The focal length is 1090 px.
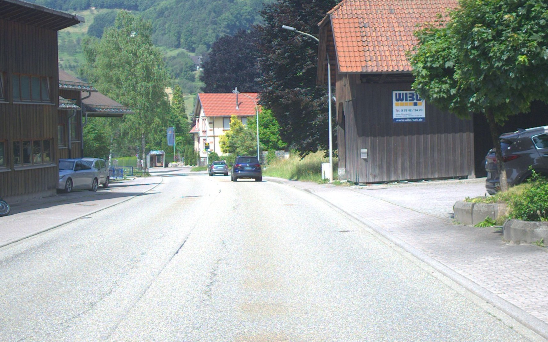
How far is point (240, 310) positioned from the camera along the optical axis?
35.3ft

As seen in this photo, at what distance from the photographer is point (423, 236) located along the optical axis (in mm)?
19527

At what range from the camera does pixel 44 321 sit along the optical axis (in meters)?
10.1

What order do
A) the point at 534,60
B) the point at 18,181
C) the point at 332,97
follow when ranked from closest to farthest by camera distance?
the point at 534,60 < the point at 18,181 < the point at 332,97

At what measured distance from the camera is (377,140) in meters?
44.1

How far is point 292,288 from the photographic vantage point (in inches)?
495

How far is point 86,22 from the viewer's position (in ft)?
142

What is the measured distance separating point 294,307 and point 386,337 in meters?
2.04

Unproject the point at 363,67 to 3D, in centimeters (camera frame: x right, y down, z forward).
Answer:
(351, -405, 4277)

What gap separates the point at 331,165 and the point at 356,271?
4721 centimetres

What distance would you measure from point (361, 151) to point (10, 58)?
50.7ft

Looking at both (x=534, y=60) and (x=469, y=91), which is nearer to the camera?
(x=534, y=60)

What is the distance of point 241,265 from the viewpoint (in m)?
15.0

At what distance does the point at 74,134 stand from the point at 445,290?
1614 inches

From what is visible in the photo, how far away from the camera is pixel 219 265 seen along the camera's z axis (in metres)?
15.1

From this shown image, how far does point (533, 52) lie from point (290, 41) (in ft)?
148

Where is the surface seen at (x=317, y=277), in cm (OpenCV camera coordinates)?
(55, 132, 1357)

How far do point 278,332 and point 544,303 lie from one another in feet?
9.81

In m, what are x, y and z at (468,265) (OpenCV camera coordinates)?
(2.62, 1.26, 14.67)

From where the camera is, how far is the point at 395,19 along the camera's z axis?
4522 cm

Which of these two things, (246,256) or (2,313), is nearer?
(2,313)

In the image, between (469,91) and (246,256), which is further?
(469,91)

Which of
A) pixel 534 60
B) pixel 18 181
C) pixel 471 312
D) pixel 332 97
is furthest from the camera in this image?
pixel 332 97
